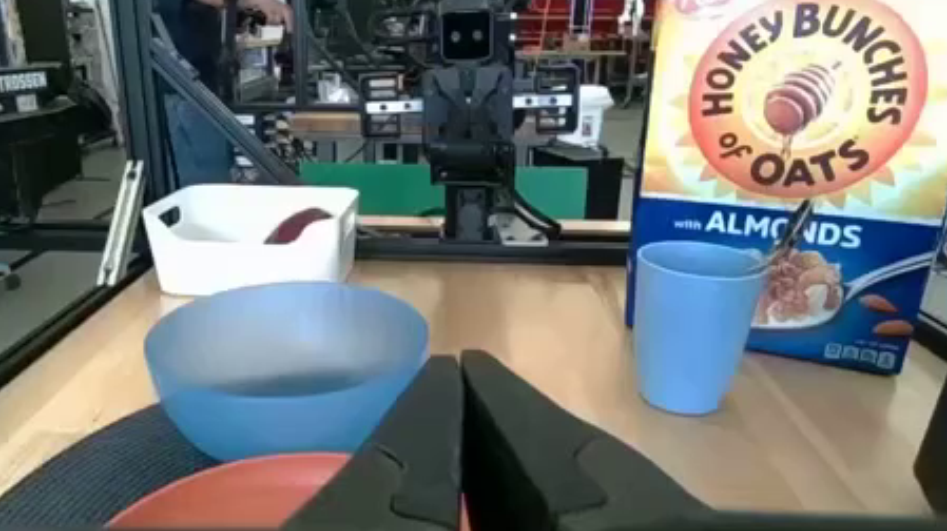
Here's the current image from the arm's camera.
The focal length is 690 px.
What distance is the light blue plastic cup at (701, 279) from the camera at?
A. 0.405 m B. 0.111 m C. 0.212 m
A
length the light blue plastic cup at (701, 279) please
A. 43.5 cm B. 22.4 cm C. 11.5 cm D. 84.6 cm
C
